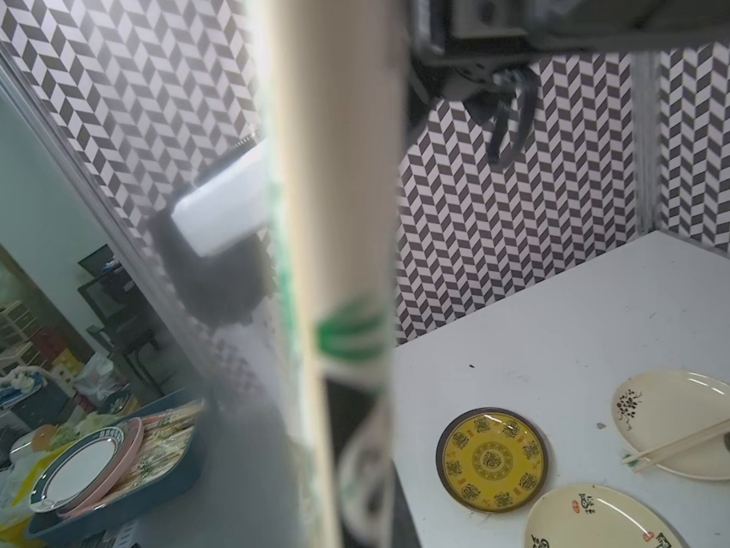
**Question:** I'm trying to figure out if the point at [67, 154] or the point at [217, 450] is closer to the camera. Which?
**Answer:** The point at [67, 154].

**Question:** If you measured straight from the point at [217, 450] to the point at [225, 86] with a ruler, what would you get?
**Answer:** 633 millimeters.

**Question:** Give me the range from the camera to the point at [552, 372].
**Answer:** 617 millimeters.

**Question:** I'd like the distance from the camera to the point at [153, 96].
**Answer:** 565 millimeters.

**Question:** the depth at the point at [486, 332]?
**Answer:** 728 millimeters.

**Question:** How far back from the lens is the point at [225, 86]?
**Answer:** 581 millimeters.

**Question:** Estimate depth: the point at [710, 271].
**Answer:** 683 millimeters.

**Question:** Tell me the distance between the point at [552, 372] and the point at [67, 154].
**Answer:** 853 millimeters.

